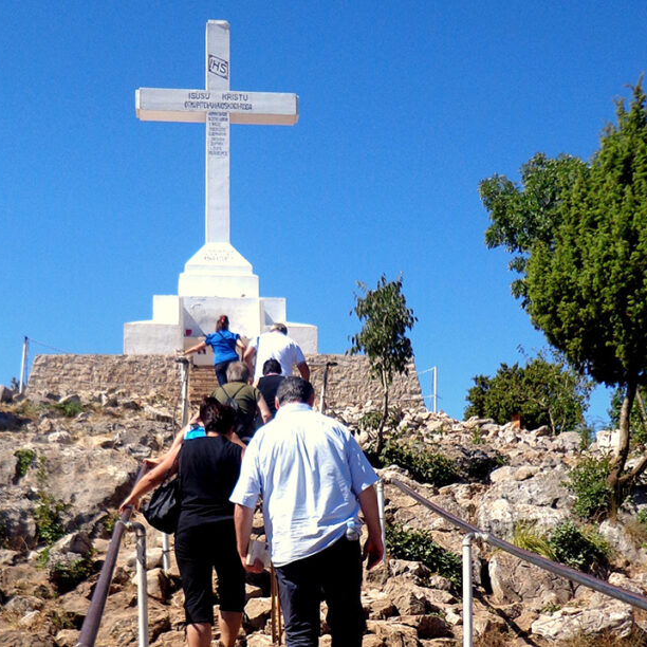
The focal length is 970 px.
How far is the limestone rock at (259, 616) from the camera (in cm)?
724.6
